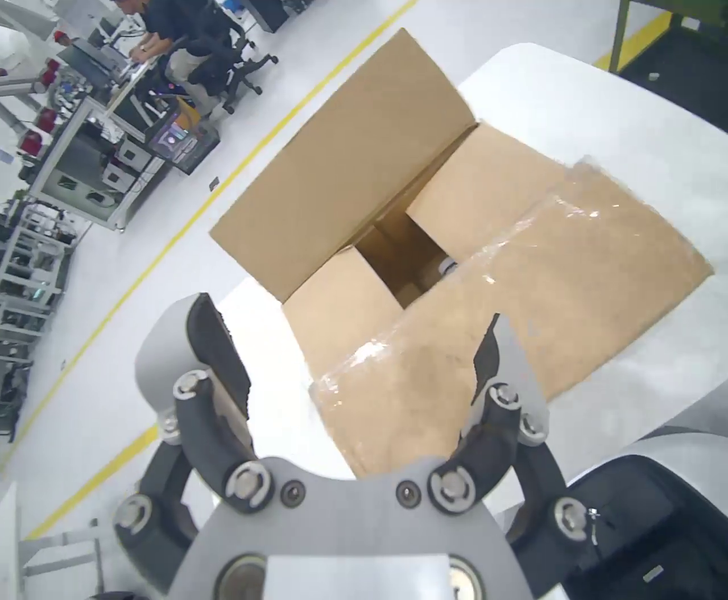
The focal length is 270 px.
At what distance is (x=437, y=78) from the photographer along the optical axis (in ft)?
0.90

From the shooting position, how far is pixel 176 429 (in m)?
0.08

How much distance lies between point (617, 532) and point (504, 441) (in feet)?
2.44

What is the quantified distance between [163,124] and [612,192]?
3003 mm

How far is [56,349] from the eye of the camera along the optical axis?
3.06 metres

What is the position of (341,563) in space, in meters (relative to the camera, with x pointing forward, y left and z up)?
(0.049, 0.002, -0.050)

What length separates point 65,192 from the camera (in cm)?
244.9

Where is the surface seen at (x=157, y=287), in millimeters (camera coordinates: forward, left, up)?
(2157, 1594, 115)

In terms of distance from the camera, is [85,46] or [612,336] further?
[85,46]

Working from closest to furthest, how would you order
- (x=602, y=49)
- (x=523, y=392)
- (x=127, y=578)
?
(x=523, y=392) < (x=602, y=49) < (x=127, y=578)

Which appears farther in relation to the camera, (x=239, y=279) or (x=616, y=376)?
(x=239, y=279)

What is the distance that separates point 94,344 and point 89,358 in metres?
0.13

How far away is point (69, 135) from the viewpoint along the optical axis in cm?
217.4

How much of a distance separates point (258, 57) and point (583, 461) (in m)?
3.68

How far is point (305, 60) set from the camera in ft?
6.84

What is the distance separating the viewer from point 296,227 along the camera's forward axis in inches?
12.59

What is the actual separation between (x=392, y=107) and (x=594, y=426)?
16.29 inches

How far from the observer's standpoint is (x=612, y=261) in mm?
180

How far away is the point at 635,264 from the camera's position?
171mm

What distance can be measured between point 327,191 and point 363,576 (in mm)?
314

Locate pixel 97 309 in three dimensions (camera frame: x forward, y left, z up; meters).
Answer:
(2.681, 2.652, -0.084)

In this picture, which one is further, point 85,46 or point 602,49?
point 85,46

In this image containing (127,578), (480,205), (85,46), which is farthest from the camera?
(85,46)
